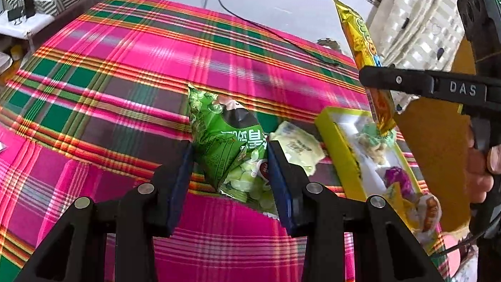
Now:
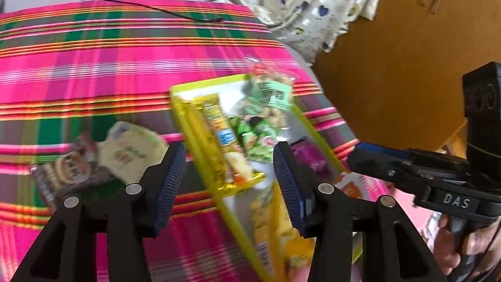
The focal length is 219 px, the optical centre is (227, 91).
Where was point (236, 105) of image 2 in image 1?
[354, 135]
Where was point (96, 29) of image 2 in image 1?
[241, 42]
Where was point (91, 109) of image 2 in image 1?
[255, 106]
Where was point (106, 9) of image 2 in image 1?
[244, 27]
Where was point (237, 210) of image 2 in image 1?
hidden
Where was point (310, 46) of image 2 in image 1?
hidden
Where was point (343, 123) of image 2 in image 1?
[418, 166]
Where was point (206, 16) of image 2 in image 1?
[325, 58]
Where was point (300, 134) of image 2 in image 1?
[395, 164]
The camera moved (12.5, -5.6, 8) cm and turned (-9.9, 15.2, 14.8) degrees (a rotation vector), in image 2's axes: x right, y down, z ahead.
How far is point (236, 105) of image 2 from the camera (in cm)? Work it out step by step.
In image 1: (354, 135)
Lens distortion: too large to triangulate
Depth by eye ≈ 30.7 cm
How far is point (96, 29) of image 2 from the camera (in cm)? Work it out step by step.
In image 1: (241, 42)
Lens distortion: too large to triangulate
Depth by eye ≈ 35.1 cm
